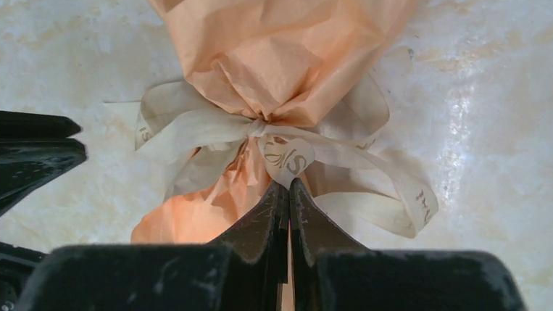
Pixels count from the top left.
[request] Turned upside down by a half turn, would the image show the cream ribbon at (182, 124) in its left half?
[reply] no
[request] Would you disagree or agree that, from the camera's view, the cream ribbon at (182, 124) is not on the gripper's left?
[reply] disagree
